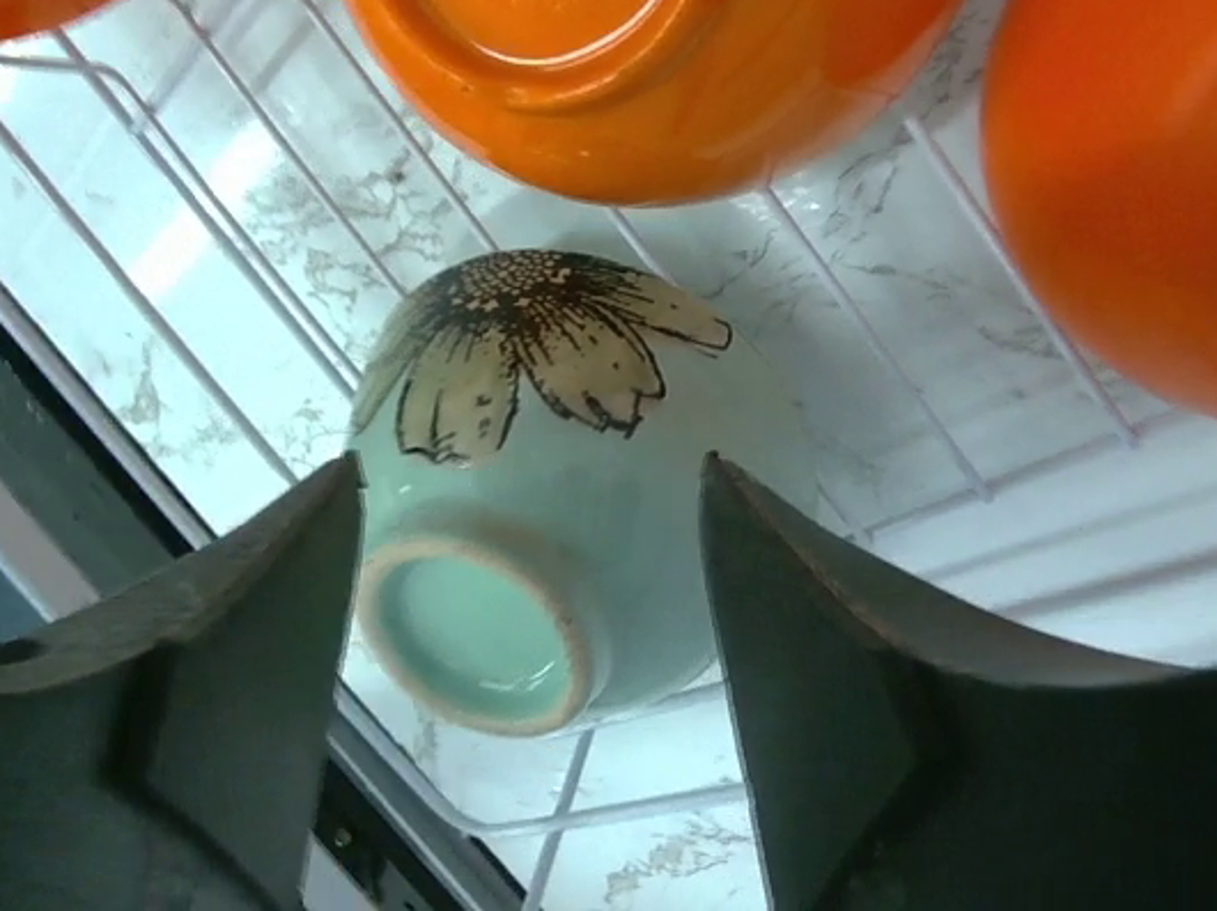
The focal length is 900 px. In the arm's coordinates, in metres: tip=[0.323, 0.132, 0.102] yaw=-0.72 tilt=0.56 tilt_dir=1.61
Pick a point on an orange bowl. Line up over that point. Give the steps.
Orange bowl: at (644, 5)
Spot straight below the gripper: (588, 408)
Error right in the image ≈ 0.013 m
Error up in the image ≈ 0.074 m
Image right, in the arm's axes = (cos(yaw), sin(yaw)) = (cos(-0.72), sin(-0.72)) = (0.752, -0.659)
Image up, in the arm's axes = (-sin(yaw), cos(yaw)) = (0.659, 0.752)
Move = error right × image right + error up × image up = 0.013 × (0.752, -0.659) + 0.074 × (0.659, 0.752) = (0.059, 0.047) m
Goal = tip + move = (0.323, 0.132) + (0.059, 0.047) = (0.382, 0.179) m
Distance to move = √(0.059² + 0.047²) = 0.075 m
Already lined up (within 0.02 m)? 0.075 ≥ 0.02, so no
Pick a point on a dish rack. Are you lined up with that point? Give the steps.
Dish rack: at (230, 113)
Spot straight below the gripper: (588, 408)
Error right in the image ≈ -0.134 m
Error up in the image ≈ 0.033 m
Image right, in the arm's axes = (cos(yaw), sin(yaw)) = (cos(-0.72), sin(-0.72)) = (0.752, -0.659)
Image up, in the arm's axes = (-sin(yaw), cos(yaw)) = (0.659, 0.752)
Move = error right × image right + error up × image up = -0.134 × (0.752, -0.659) + 0.033 × (0.659, 0.752) = (-0.079, 0.113) m
Goal = tip + move = (0.323, 0.132) + (-0.079, 0.113) = (0.244, 0.245) m
Distance to move = √((-0.079)² + 0.113²) = 0.138 m
Lined up (within 0.02 m)? 0.138 ≥ 0.02, so no
